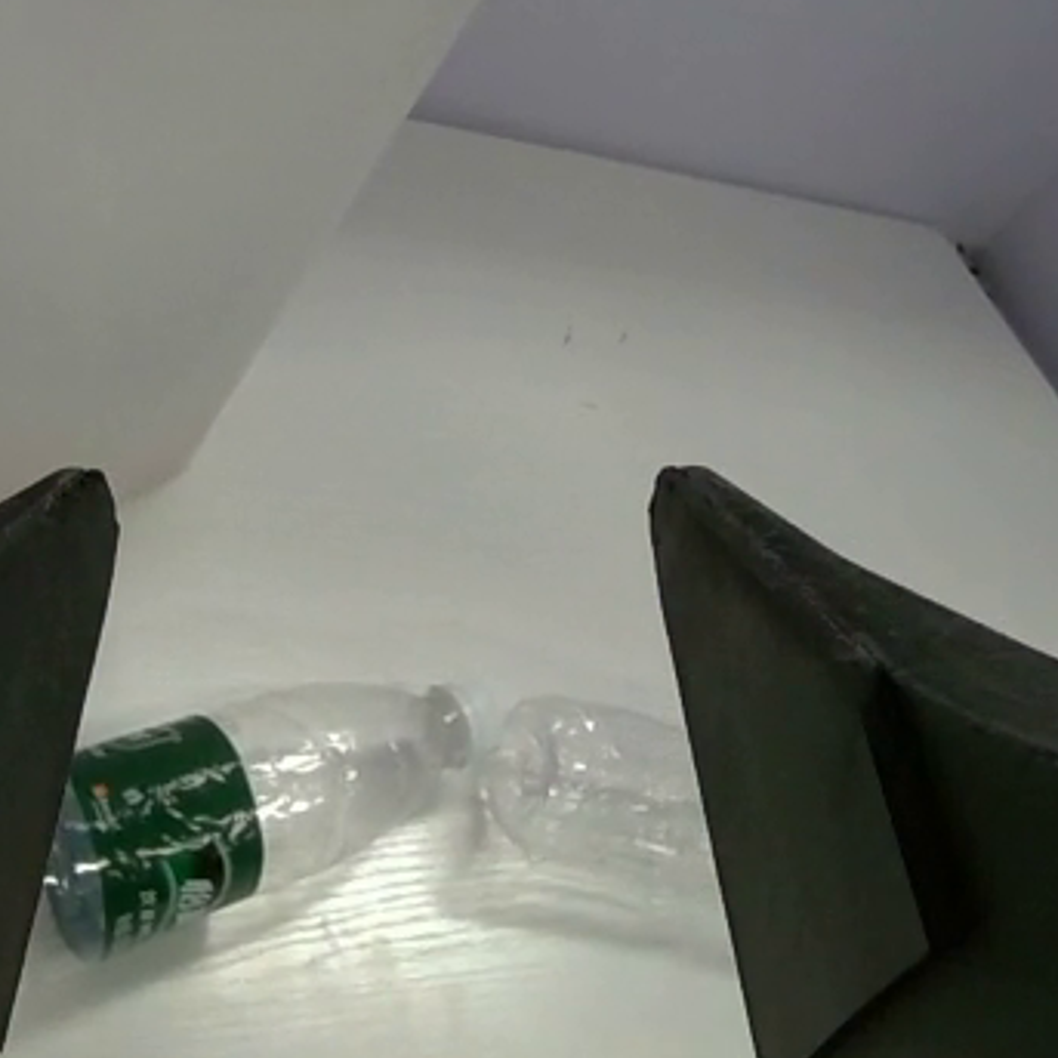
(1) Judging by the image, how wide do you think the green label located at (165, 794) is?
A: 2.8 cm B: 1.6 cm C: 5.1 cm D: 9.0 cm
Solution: C: 5.1 cm
